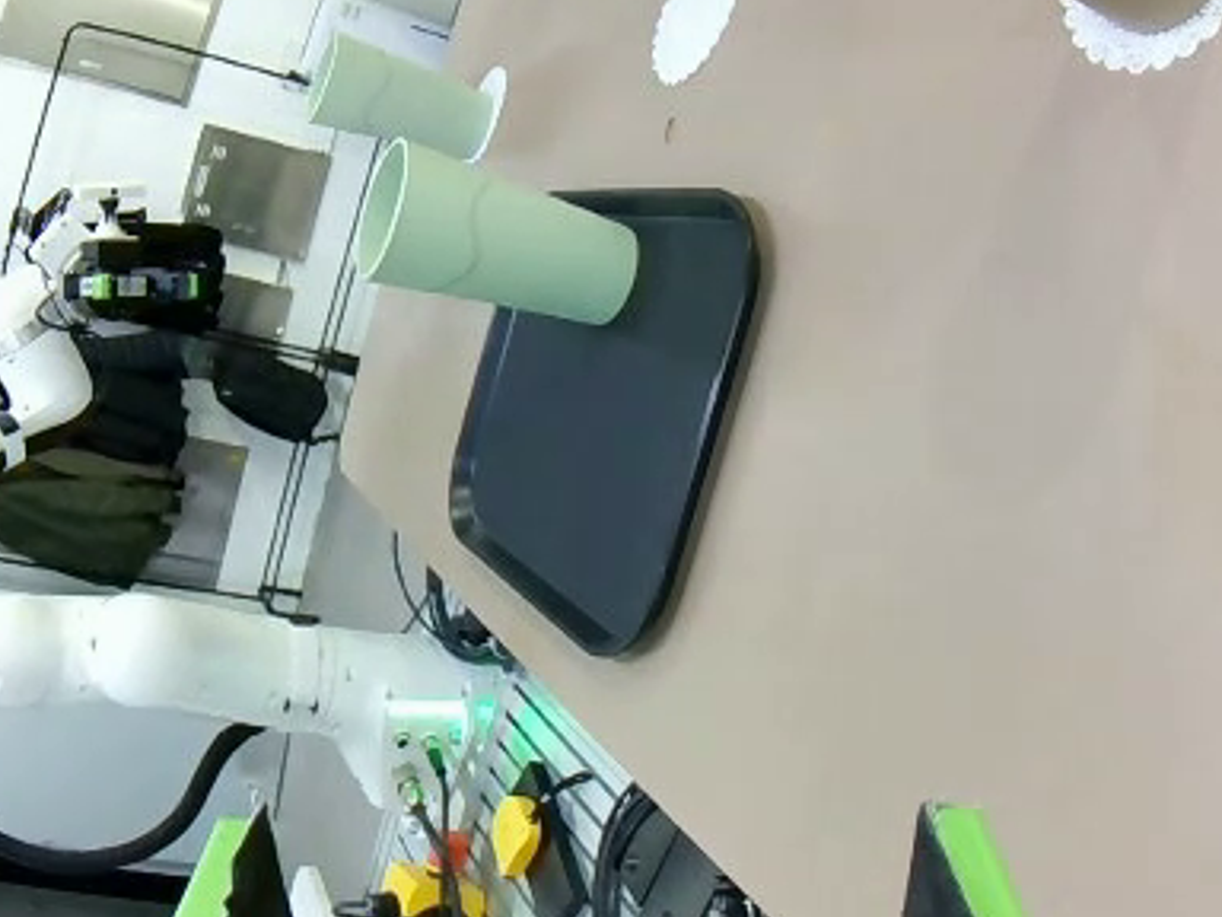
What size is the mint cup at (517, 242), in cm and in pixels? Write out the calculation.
Physical size ≈ 17.1 cm
Opposite edges: (366, 205), (635, 272)
Size in pixels = √((635 - 366)² + (272 - 205)²) = 277 px
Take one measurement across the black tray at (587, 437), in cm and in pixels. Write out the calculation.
Physical size ≈ 26.4 cm
Opposite edges: (537, 610), (660, 191)
Size in pixels = √((660 - 537)² + (610 - 191)²) = 437 px
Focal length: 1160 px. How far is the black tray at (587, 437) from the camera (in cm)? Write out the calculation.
Distance from the camera = focal length × physical size / size in pixels = 1160 × 26.4 / 437 = 70.1 cm
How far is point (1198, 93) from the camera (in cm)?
34.7
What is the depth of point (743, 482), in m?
0.565
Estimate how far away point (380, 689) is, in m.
1.104
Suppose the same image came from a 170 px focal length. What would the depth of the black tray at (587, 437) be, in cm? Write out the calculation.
Distance from the camera = focal length × physical size / size in pixels = 170 × 26.4 / 437 = 10.3 cm
